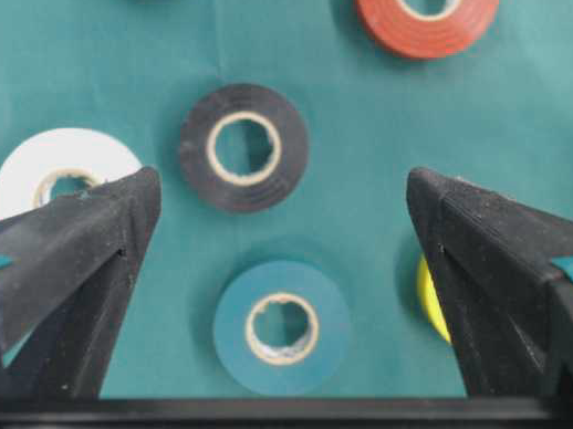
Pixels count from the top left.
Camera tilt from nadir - 8 deg
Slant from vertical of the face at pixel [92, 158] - 86 deg
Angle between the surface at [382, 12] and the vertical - 89 deg
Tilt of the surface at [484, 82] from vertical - 90 deg
